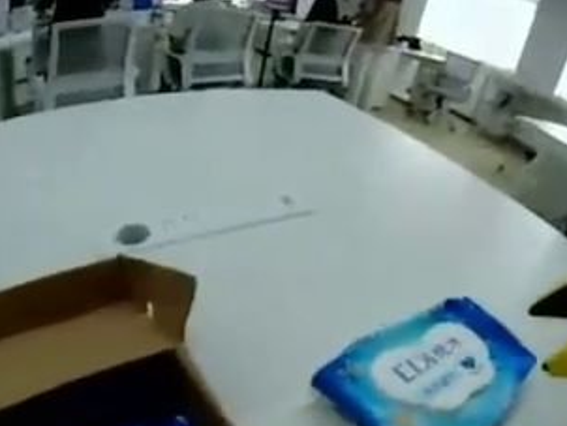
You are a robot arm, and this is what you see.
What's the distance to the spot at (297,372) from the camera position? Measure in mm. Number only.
307
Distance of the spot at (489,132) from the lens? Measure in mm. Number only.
4221
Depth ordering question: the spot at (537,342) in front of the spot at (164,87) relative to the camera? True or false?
true
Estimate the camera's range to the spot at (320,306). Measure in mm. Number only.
379
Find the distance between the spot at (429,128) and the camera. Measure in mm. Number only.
3945
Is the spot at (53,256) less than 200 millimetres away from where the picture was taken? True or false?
false
